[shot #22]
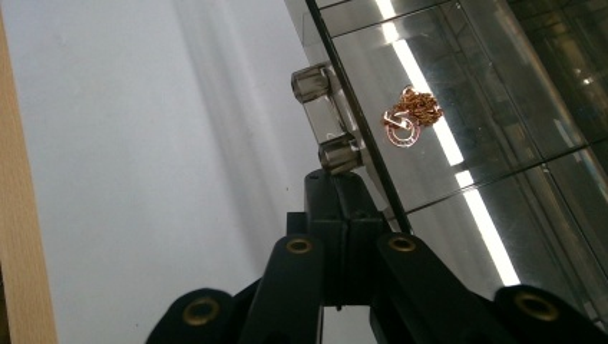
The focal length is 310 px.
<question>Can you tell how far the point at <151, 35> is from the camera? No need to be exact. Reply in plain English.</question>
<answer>7 in or so.</answer>
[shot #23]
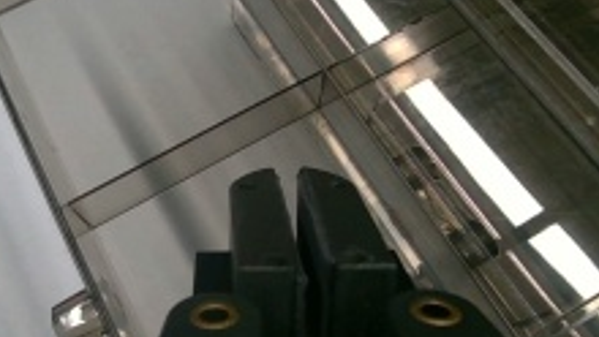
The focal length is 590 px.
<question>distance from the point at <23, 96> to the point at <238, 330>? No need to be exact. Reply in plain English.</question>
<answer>8 in</answer>
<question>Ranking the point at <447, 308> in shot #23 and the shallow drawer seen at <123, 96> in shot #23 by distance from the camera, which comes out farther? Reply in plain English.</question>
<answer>The shallow drawer seen at <123, 96> in shot #23 sits farther back.</answer>
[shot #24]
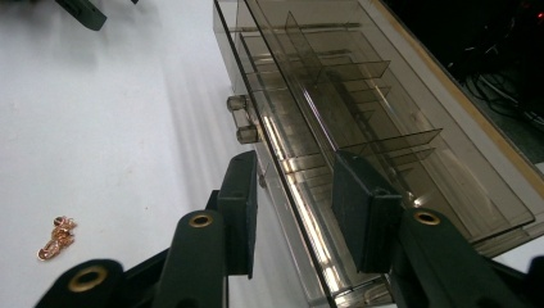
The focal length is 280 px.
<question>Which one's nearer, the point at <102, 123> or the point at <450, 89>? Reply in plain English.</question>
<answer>The point at <450, 89>, by the look of it.</answer>
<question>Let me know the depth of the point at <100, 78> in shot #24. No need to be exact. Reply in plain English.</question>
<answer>Its depth is about 11 in.</answer>
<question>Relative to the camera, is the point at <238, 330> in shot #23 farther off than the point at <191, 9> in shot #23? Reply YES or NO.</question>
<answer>NO</answer>
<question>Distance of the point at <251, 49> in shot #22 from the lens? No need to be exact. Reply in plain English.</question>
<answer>About 7 in.</answer>
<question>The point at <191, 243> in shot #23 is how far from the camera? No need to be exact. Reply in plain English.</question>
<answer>I'd say 8 in.</answer>
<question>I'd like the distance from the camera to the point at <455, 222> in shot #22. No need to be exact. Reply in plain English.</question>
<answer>It's roughly 7 in from the lens.</answer>
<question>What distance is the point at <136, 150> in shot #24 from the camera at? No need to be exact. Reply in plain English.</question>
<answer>Roughly 10 in.</answer>
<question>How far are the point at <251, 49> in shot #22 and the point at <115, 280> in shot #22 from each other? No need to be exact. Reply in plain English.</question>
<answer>About 6 in, straight-line.</answer>
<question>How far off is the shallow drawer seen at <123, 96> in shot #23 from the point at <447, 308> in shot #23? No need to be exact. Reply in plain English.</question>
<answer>Around 7 in, point to point.</answer>
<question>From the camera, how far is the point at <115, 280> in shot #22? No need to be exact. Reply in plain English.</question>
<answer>The point at <115, 280> in shot #22 sits about 6 in away.</answer>
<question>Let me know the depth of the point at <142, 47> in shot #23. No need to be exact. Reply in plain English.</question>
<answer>The camera is 9 in from the point at <142, 47> in shot #23.</answer>
